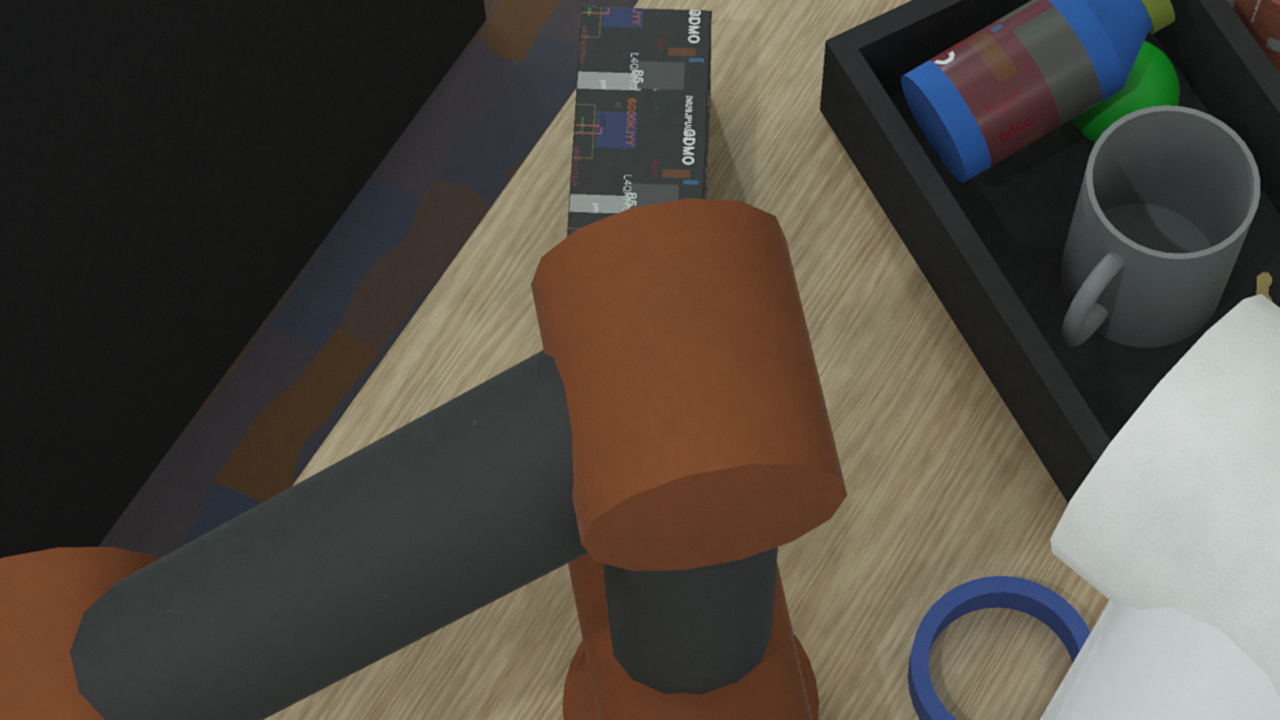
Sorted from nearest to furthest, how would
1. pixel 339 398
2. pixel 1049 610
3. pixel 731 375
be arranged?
pixel 731 375 → pixel 1049 610 → pixel 339 398

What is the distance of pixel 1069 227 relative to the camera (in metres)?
1.508

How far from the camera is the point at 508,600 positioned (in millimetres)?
1430

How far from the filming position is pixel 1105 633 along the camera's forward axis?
858 mm

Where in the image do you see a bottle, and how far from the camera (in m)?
(1027,76), 1.422 m

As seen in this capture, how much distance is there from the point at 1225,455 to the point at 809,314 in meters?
0.690

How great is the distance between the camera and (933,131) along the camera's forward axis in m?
1.455

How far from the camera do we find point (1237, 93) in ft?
4.887

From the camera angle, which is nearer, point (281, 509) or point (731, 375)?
point (731, 375)

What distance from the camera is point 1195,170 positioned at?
4.787 ft

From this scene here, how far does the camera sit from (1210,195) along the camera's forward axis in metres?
1.467

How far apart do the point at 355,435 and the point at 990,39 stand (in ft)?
1.282

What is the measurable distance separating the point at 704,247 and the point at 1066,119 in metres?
0.507

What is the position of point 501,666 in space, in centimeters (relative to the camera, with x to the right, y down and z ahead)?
(-7.0, 15.6, 141.5)

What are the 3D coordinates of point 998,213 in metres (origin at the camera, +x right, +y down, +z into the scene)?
(0.195, -0.080, 1.512)

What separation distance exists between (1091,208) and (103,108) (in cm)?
66.7

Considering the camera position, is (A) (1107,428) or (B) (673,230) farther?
(A) (1107,428)

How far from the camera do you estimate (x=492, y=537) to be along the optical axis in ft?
3.310
